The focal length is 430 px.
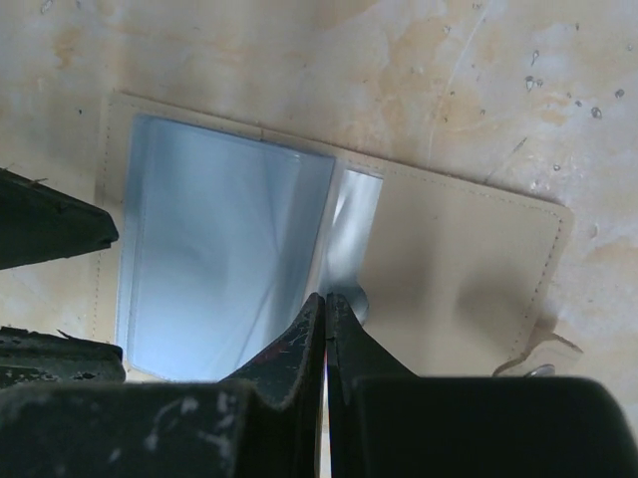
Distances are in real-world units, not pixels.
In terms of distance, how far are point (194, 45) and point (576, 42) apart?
0.119 m

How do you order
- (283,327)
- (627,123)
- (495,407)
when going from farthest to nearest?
1. (283,327)
2. (627,123)
3. (495,407)

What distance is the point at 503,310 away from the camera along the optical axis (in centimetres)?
14.1

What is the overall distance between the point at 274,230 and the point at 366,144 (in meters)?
0.042

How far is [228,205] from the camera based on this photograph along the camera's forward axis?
151 millimetres

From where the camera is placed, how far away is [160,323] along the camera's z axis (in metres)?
0.169

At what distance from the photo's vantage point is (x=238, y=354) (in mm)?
162

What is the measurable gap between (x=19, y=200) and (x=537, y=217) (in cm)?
15.7

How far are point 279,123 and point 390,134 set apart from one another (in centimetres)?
3.7

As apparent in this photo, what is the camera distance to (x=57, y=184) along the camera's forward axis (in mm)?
173

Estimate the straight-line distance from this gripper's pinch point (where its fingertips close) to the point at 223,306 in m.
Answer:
0.040

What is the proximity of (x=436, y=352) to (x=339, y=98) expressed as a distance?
0.093 meters

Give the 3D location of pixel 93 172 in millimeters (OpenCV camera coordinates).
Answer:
(-86, -25, 168)

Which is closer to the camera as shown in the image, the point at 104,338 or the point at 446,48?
the point at 446,48

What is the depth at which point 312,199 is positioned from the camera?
0.146 meters

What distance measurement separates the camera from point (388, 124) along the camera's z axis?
13.7 cm

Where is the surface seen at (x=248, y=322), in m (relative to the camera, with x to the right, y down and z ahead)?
(-0.025, 0.030, 0.159)

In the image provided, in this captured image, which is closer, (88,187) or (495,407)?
(495,407)

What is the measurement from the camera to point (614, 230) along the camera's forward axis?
127 mm

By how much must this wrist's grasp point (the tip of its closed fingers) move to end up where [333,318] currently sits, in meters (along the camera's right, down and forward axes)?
(0.000, 0.000, -0.032)

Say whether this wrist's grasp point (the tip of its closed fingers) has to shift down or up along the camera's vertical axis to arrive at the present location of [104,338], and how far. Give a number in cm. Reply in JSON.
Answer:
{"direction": "down", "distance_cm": 2.0}

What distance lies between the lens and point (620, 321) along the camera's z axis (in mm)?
132

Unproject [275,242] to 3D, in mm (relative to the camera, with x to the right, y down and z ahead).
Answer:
(-15, 1, 150)

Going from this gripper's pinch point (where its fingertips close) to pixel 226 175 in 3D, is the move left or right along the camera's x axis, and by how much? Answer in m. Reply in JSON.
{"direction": "left", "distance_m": 0.035}

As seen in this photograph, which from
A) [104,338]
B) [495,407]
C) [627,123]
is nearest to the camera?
[495,407]

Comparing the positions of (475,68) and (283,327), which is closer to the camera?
(475,68)
